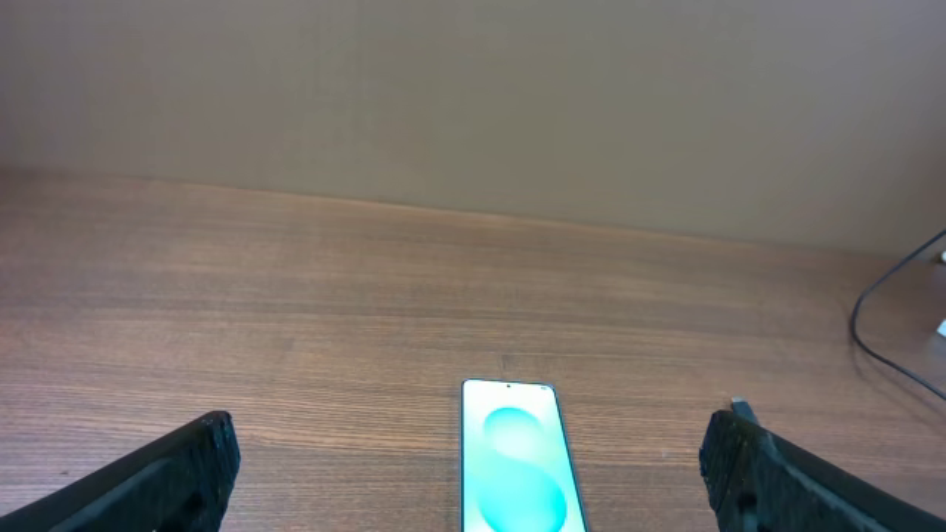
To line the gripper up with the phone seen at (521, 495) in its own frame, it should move 27 millimetres to the right and 166 millimetres down.
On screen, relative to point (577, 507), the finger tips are higher.
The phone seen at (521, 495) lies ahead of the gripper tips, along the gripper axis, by 117 millimetres.
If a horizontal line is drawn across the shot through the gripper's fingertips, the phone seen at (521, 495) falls below it.
